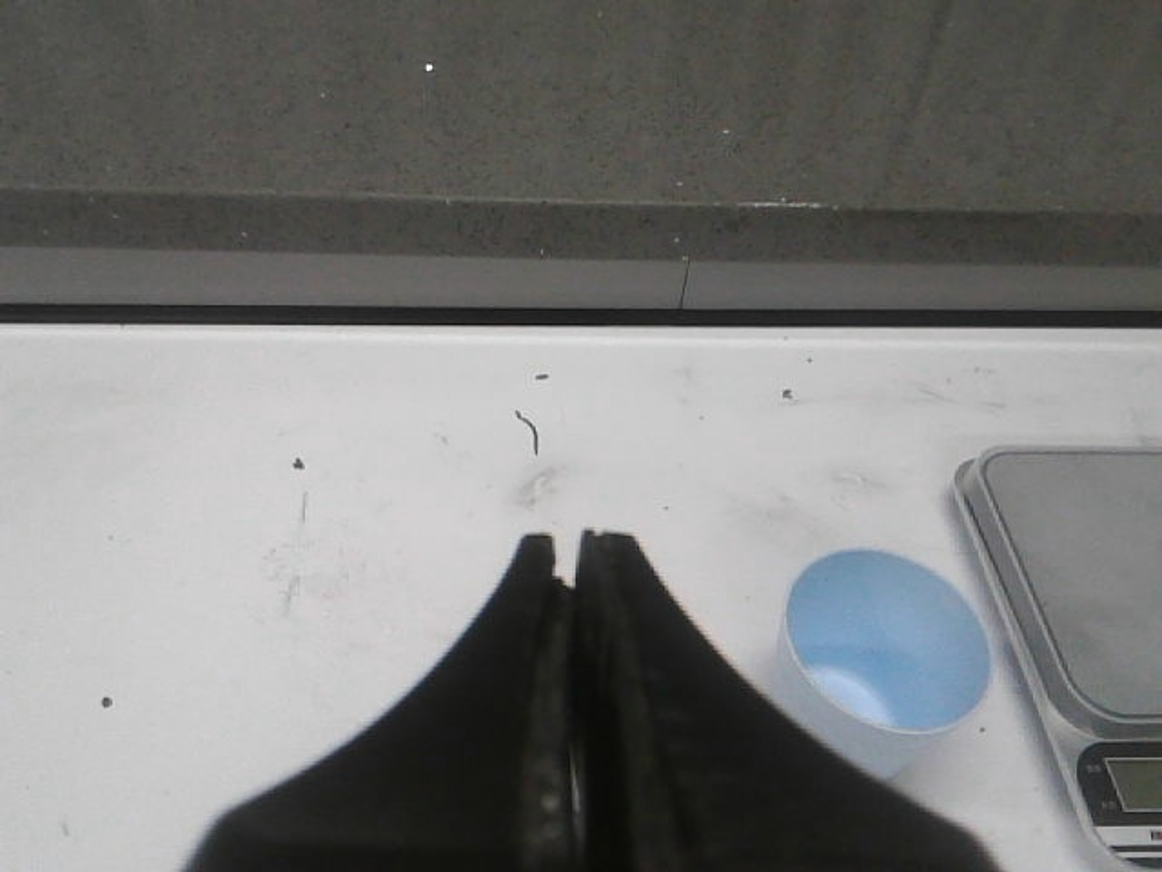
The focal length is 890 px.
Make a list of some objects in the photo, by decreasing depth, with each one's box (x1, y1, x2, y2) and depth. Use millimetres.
silver digital scale: [955, 449, 1162, 868], 414 mm
light blue cup: [775, 550, 990, 778], 388 mm

